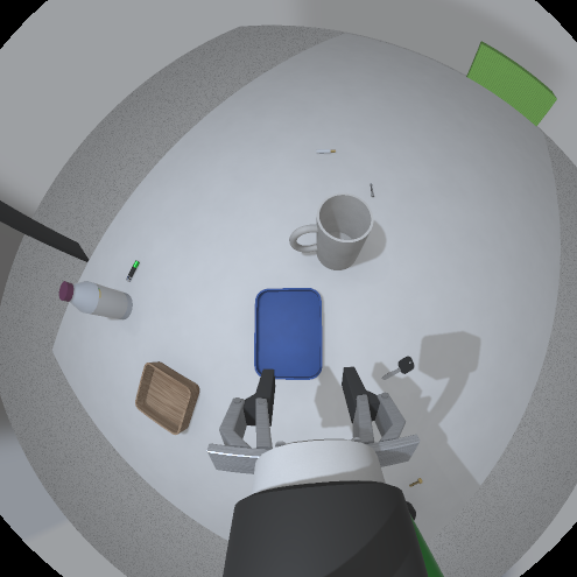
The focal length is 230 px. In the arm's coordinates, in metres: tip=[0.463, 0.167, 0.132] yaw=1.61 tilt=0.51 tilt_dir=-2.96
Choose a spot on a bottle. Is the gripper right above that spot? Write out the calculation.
Bottle: at (97, 300)
Going straight down, the gripper lands at: (311, 358)
Error right in the image ~ -0.333 m
Error up in the image ~ 0.072 m
Image right, in the arm's axes = (cos(yaw), sin(yaw)) = (cos(1.61), sin(1.61)) = (-0.039, 0.999)
Image up, in the arm's axes = (-sin(yaw), cos(yaw)) = (-0.999, -0.039)
Move = error right * image right + error up * image up = -0.333 * (-0.039, 0.999) + 0.072 * (-0.999, -0.039) = (-0.059, -0.335) m
New position = tip + move = (0.463, 0.167) + (-0.059, -0.335) = (0.404, -0.168) m
Length of the move = sqrt((-0.059)**2 + (-0.335)**2) = 0.340 m
Lined up (within 0.02 m)? 0.340 >= 0.02, so no
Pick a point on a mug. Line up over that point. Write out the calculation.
Mug: at (340, 224)
Going straight down, the gripper lands at: (311, 358)
Error right in the image ~ 0.050 m
Error up in the image ~ 0.193 m
Image right, in the arm's axes = (cos(yaw), sin(yaw)) = (cos(1.61), sin(1.61)) = (-0.039, 0.999)
Image up, in the arm's axes = (-sin(yaw), cos(yaw)) = (-0.999, -0.039)
Move = error right * image right + error up * image up = 0.050 * (-0.039, 0.999) + 0.193 * (-0.999, -0.039) = (-0.195, 0.042) m
New position = tip + move = (0.463, 0.167) + (-0.195, 0.042) = (0.268, 0.209) m
Length of the move = sqrt((-0.195)**2 + 0.042**2) = 0.199 m
Already lined up (within 0.02 m)? 0.199 >= 0.02, so no
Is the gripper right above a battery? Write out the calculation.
Battery: at (132, 271)
Going straight down, the gripper lands at: (311, 358)
Error right in the image ~ -0.338 m
Error up in the image ~ 0.144 m
Image right, in the arm's axes = (cos(yaw), sin(yaw)) = (cos(1.61), sin(1.61)) = (-0.039, 0.999)
Image up, in the arm's axes = (-sin(yaw), cos(yaw)) = (-0.999, -0.039)
Move = error right * image right + error up * image up = -0.338 * (-0.039, 0.999) + 0.144 * (-0.999, -0.039) = (-0.131, -0.343) m
New position = tip + move = (0.463, 0.167) + (-0.131, -0.343) = (0.332, -0.176) m
Length of the move = sqrt((-0.131)**2 + (-0.343)**2) = 0.367 m
Lined up (within 0.02 m)? 0.367 >= 0.02, so no
